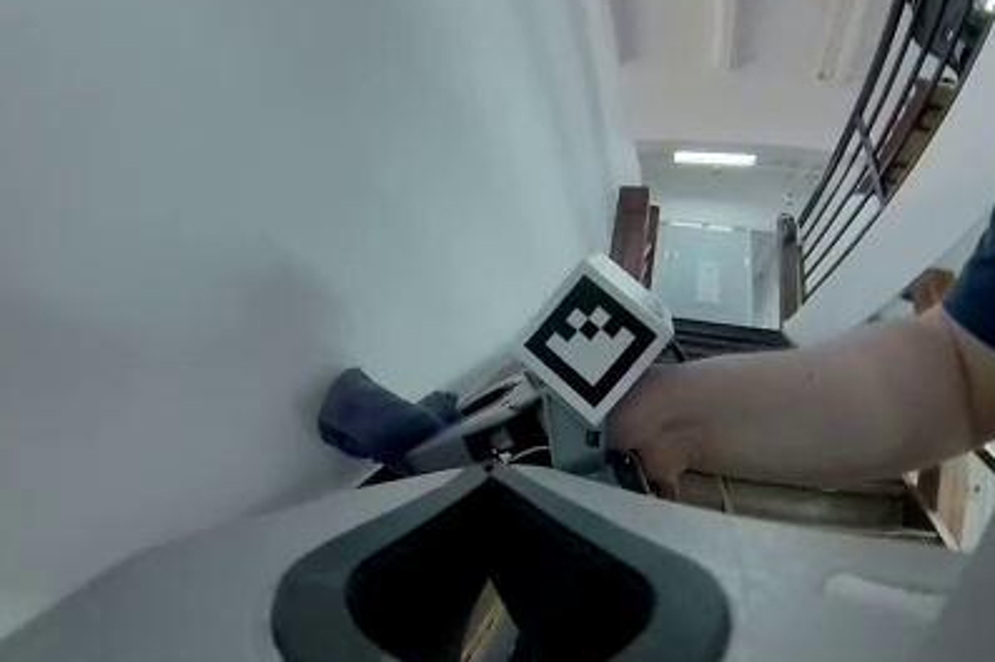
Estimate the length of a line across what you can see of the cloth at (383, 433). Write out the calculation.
Actual span ≈ 4.8 cm
Edge pixels: (377, 460), (394, 394)
Apparent span = √((394 - 377)² + (460 - 394)²) = 68 px
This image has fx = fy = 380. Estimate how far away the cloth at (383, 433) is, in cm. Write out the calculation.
Distance = focal length × actual span / apparent span = 380 × 4.8 / 68 = 26.8 cm
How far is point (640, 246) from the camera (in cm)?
150.4
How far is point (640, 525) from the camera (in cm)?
7.0
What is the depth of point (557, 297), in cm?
20.5
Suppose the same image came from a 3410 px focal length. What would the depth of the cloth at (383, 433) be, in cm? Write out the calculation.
Distance = focal length × actual span / apparent span = 3410 × 4.8 / 68 = 240.7 cm
